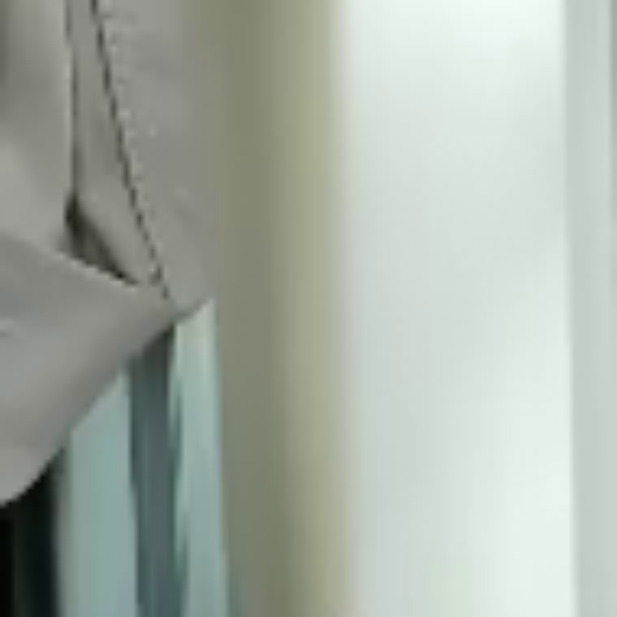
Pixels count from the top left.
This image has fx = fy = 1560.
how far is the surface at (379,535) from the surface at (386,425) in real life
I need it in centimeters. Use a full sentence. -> The surface at (386,425) and the surface at (379,535) sit about 2.1 centimeters from each other.
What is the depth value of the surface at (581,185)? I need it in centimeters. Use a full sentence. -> The surface at (581,185) appears at a camera distance of 30.7 centimeters.
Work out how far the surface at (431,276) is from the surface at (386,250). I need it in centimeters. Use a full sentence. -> distance from the surface at (431,276) to the surface at (386,250) is roughly 1.1 centimeters
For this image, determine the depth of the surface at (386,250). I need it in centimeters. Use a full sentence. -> From the look of it, the surface at (386,250) is 28.8 centimeters from the camera.
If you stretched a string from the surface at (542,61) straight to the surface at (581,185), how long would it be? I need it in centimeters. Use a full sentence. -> The 3D distance between the surface at (542,61) and the surface at (581,185) comes to 2.5 centimeters.
